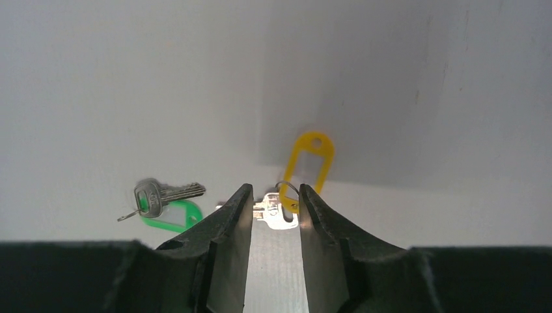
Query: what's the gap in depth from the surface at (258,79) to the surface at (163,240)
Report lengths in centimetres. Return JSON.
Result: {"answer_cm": 4.7}
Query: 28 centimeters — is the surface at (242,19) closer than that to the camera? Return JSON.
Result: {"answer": true}
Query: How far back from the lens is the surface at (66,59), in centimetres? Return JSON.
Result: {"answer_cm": 18.4}
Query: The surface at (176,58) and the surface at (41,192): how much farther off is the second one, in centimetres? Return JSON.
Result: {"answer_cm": 5.9}
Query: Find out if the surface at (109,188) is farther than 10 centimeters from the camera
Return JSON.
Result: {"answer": true}
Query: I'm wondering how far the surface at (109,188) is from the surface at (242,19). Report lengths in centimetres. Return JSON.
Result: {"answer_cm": 15.1}
